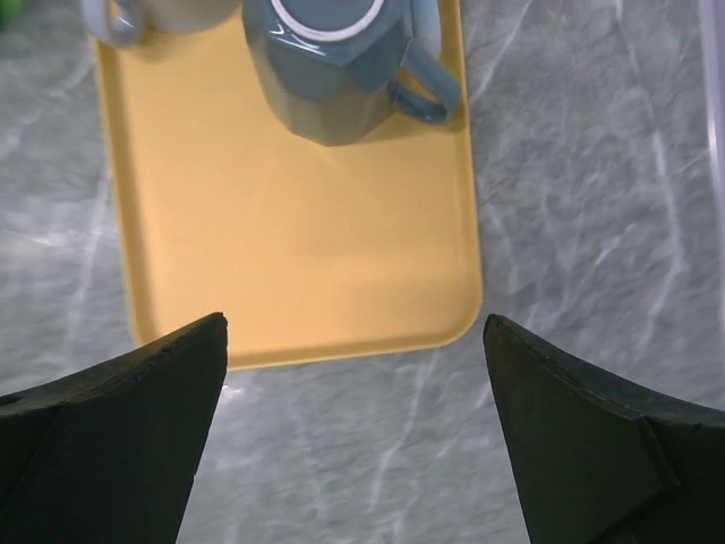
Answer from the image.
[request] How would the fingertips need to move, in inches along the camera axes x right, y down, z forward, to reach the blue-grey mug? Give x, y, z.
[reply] (-0.4, -4.1, 1.2)
